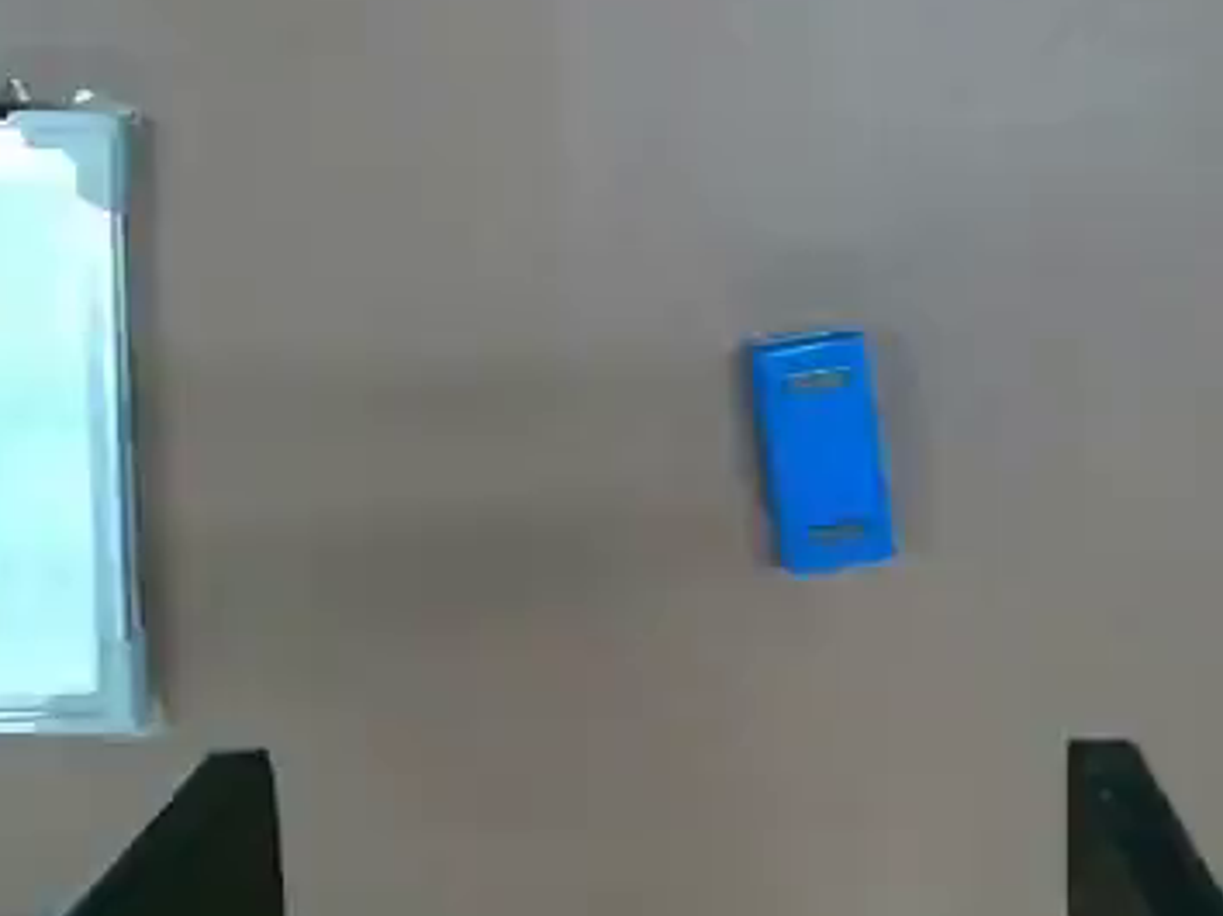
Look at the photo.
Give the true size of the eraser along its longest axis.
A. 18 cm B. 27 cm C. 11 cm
C. 11 cm
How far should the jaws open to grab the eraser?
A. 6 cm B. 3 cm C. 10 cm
A. 6 cm
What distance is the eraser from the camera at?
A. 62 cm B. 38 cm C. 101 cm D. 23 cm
A. 62 cm
